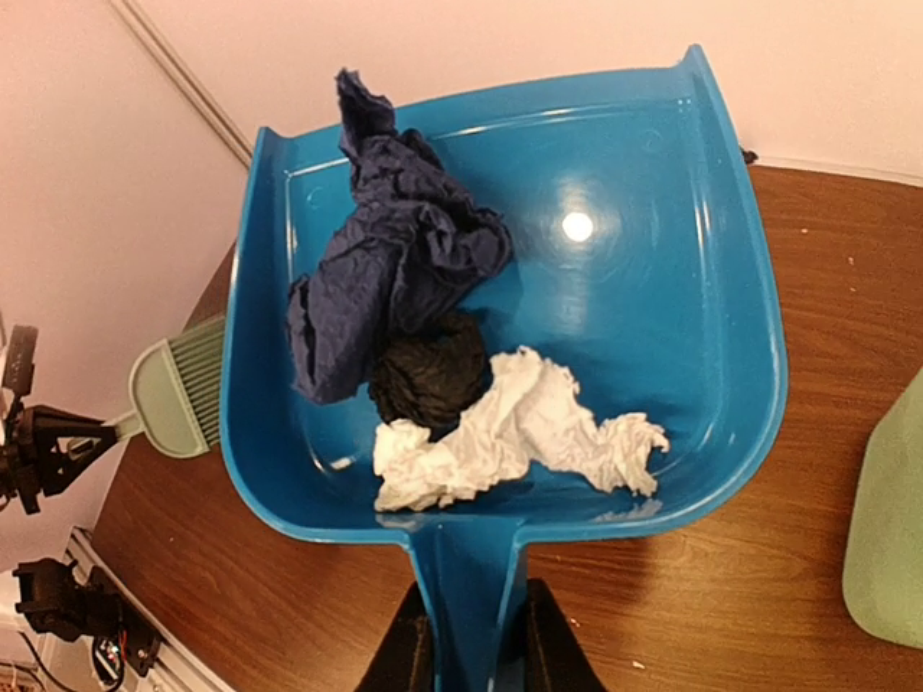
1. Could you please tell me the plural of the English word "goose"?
Geese
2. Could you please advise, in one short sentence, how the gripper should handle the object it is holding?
Keep a firm grip on the handle and hold it level so that nothing falls out.
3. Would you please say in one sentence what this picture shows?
A gripper holds a blue dustpan with dark blue, black and white crumpled wads in it over a brown wood-look surface, while another robot arm holds a pale green brush at the left.
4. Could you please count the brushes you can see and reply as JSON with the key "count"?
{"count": 1}
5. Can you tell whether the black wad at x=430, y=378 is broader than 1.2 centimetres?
Yes
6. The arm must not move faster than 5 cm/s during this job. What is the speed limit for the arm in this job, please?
5 cm/s
